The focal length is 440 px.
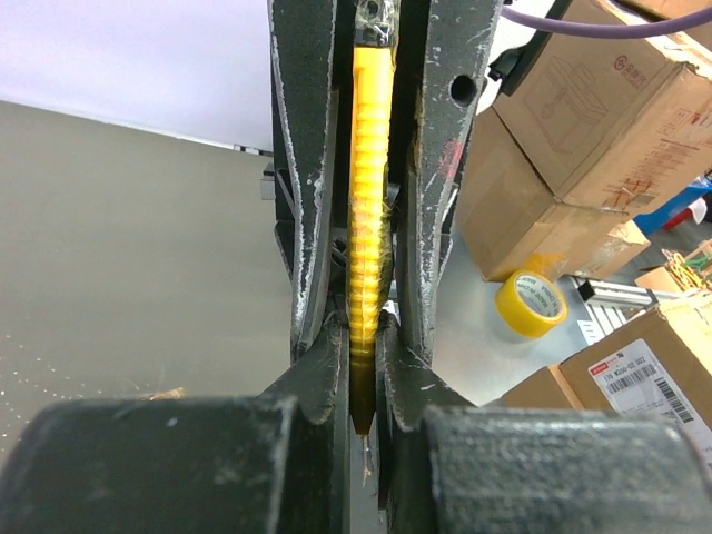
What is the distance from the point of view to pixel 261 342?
1.607 feet

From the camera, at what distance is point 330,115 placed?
12.3 centimetres

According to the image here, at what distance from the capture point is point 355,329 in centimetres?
11.9

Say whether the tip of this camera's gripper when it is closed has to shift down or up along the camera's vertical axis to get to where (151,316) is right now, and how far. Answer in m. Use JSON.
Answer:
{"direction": "down", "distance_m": 0.033}

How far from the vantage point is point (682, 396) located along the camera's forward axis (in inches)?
15.03

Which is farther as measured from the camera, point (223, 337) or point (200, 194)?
point (200, 194)

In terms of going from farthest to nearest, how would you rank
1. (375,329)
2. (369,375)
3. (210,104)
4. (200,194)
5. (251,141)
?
(251,141) → (210,104) → (200,194) → (375,329) → (369,375)

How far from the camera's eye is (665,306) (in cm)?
39.6

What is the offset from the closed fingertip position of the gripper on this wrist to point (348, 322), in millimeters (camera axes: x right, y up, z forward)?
(-5, 4, -28)

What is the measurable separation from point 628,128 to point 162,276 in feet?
1.797

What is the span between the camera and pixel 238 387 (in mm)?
448

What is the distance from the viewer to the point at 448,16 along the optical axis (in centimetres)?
12.1

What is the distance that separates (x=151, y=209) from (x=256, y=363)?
0.245 m

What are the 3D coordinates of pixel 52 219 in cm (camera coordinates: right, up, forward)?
(-35.1, 5.4, 48.8)

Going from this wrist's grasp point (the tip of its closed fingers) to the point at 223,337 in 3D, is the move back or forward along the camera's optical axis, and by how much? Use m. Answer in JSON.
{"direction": "forward", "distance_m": 0.327}

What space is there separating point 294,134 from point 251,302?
1.378 feet

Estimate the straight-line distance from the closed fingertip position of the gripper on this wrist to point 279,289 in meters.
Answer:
0.410

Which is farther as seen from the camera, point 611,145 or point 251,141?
point 251,141

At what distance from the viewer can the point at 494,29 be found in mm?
122

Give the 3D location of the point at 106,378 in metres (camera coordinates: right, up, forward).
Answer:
(-0.241, -0.105, 0.406)

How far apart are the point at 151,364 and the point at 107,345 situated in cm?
4.6

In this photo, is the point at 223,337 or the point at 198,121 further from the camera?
the point at 198,121

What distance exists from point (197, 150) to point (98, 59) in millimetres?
170

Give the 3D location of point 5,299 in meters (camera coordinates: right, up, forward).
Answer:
(-0.345, -0.031, 0.416)

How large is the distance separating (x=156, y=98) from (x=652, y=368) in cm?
71.7

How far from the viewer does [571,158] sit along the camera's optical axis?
1.755 feet

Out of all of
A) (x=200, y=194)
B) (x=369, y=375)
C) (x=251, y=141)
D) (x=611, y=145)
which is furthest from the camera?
(x=251, y=141)
